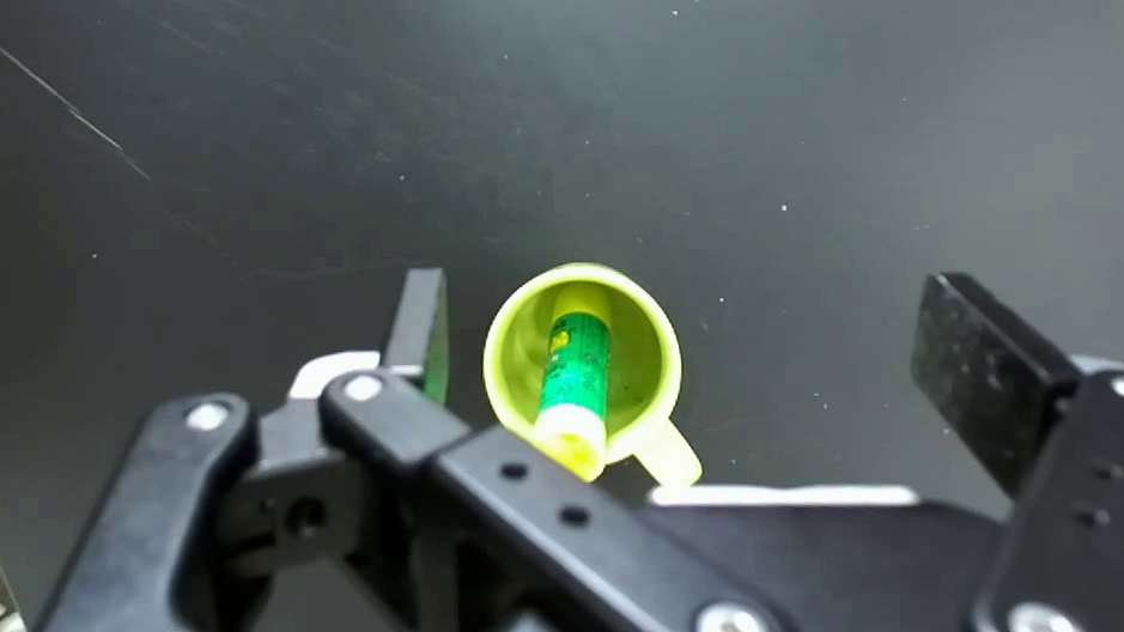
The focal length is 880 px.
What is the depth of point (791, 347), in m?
0.470
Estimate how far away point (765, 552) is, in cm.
8.9
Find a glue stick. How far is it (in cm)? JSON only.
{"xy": [572, 400], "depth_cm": 37.0}
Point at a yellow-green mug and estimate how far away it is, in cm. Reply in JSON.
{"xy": [646, 438], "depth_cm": 39.4}
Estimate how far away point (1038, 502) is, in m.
0.087
